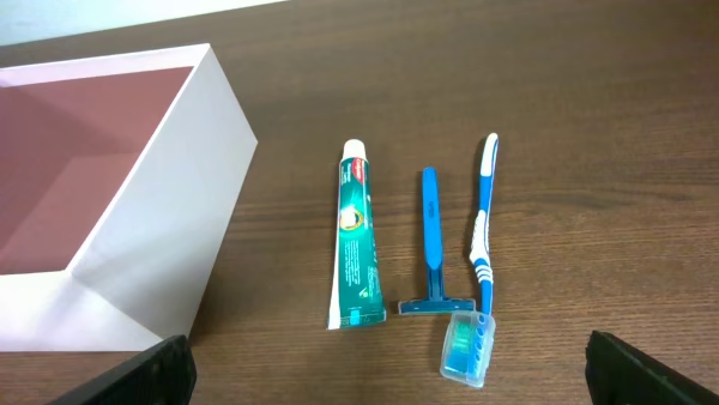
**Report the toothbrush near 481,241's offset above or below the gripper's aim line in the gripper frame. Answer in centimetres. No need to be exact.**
down 4 cm

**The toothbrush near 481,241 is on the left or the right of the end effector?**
right

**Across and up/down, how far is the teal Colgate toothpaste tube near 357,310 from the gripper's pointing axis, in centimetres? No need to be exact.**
left 1 cm, down 7 cm

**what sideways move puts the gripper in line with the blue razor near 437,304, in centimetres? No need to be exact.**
right 3 cm

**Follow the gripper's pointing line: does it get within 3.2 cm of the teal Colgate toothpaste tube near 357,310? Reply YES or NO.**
NO

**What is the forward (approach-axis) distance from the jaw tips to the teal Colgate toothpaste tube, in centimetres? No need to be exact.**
11 cm

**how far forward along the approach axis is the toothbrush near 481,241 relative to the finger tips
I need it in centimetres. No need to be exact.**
14 cm

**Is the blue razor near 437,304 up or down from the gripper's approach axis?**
down

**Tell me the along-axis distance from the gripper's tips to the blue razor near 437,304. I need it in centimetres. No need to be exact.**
11 cm

